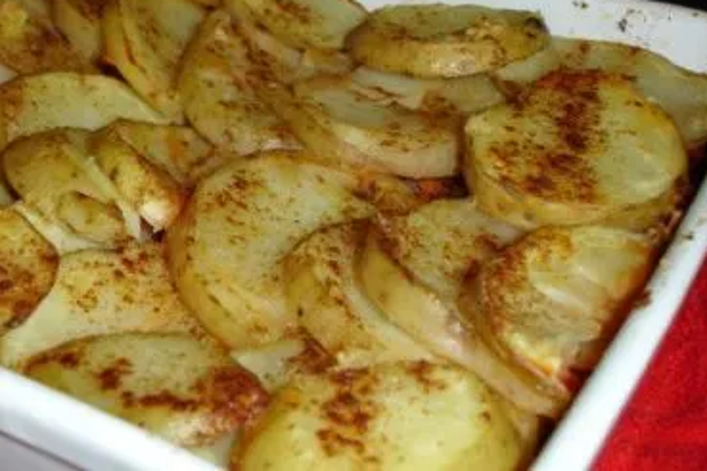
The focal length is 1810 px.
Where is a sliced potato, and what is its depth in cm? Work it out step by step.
Location: (259, 238)
Opposite edges: (190, 307), (334, 167)
Apparent span = √((334 − 190)² + (307 − 167)²) = 201 px
Physical span ≈ 5.3 cm
Distance from the camera = focal length × physical span / apparent span = 1810 × 5.3 / 201 = 47.7 cm
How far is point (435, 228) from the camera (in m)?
0.469
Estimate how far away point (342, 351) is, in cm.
44.5
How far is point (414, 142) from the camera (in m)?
0.500
